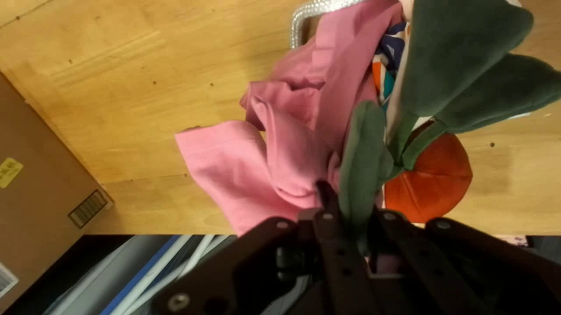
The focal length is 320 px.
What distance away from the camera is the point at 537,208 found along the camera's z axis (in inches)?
15.65

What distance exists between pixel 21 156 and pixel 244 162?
21.04 inches

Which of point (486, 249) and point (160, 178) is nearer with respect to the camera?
point (486, 249)

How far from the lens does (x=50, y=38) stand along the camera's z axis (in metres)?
0.472

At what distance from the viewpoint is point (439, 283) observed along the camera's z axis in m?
0.084

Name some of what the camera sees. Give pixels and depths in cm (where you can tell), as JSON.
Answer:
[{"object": "red ball", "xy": [432, 183]}, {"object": "pink cloth", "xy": [293, 153], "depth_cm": 18.4}, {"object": "green leaf", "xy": [363, 153], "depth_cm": 14.3}]

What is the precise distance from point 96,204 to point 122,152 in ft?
0.523

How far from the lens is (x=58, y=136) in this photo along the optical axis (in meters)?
0.606

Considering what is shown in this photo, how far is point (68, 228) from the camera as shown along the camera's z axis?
0.604 m

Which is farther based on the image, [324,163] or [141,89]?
[141,89]

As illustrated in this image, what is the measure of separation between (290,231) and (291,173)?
6.9cm

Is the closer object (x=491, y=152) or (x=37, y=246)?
(x=491, y=152)

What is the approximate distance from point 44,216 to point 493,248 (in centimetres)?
67.9

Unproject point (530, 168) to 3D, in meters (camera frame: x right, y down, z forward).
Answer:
(0.287, 0.011, 0.371)

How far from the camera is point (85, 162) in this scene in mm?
632

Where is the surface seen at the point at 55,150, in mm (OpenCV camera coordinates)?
(-423, -17, 601)

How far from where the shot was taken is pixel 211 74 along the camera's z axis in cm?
42.8

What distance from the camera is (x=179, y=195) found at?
0.605 meters
